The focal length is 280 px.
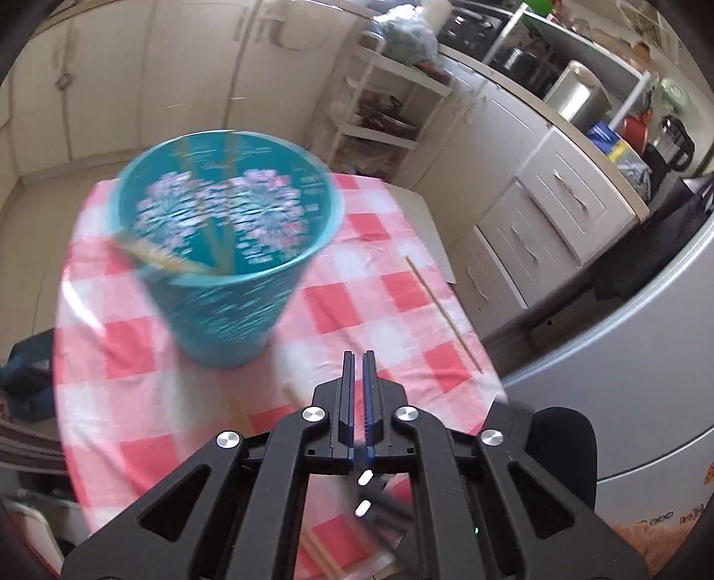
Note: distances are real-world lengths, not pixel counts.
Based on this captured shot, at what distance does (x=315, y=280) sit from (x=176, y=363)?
0.588 ft

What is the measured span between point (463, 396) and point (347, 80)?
0.983 metres

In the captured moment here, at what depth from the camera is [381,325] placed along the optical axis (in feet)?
1.052

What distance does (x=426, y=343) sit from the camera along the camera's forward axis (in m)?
0.330

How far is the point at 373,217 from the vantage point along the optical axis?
0.428m

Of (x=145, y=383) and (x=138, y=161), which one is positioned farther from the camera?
(x=145, y=383)

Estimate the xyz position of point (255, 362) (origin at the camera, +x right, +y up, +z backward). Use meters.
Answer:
(-0.093, -0.067, -0.238)

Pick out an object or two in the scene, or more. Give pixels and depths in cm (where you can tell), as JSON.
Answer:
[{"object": "grey fridge", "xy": [647, 379]}, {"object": "bucket", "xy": [223, 250]}, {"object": "shelf rack", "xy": [384, 112], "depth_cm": 89.5}]

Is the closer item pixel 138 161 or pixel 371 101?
pixel 138 161

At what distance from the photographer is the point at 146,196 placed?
13.3 cm

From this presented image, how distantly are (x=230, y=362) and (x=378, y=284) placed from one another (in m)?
0.209

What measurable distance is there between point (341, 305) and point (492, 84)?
927mm

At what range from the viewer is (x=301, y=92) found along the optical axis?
84.9 centimetres

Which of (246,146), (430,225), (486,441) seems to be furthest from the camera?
(430,225)

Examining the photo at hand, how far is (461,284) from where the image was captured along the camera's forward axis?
0.922 metres

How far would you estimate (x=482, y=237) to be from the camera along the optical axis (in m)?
0.829

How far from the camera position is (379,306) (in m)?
0.336

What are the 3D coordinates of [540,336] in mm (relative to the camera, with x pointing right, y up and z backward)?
(968, -242, -1193)
